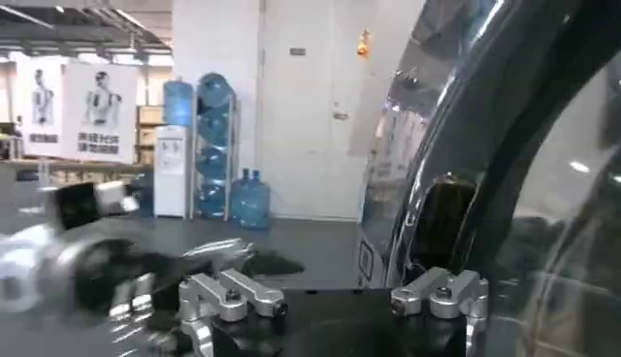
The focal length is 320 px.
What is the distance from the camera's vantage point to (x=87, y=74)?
2.70 meters

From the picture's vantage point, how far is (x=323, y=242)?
100.72 inches

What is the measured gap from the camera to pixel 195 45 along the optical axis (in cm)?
319.1

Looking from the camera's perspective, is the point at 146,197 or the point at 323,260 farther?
the point at 146,197

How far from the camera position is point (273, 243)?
241.1 cm

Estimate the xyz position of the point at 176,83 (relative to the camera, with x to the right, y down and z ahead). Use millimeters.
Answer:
(-1264, -921, 2921)

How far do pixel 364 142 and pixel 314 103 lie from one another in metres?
1.96

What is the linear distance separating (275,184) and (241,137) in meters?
0.59

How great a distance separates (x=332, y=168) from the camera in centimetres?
329.8

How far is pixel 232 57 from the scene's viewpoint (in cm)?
319.9

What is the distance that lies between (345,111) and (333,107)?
0.13 meters

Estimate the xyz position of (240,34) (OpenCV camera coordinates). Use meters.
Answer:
(-0.738, -1.494, 3.180)

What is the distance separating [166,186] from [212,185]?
0.40 m

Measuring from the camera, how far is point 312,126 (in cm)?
327.6

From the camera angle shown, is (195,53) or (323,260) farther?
(195,53)

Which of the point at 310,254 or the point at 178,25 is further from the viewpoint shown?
the point at 178,25

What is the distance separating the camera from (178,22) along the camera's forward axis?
3175 millimetres

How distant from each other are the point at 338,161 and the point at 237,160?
1.02m

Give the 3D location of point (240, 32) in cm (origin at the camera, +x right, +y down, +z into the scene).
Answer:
(-73.8, -151.2, 317.8)

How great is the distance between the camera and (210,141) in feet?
9.57

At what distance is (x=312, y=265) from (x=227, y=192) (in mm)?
1356
